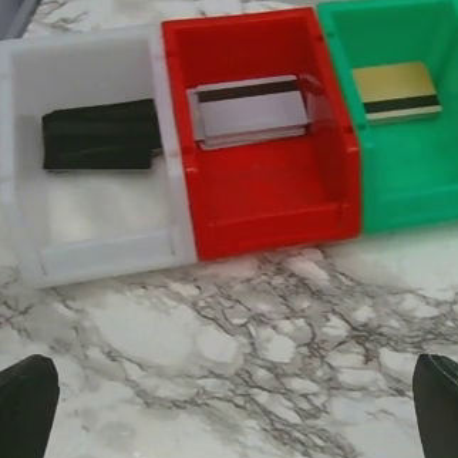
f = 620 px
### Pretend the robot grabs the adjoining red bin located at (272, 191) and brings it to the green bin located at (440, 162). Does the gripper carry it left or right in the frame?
Right

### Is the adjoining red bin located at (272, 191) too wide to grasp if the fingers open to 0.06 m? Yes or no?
Yes

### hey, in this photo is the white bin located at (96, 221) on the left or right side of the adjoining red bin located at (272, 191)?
Left

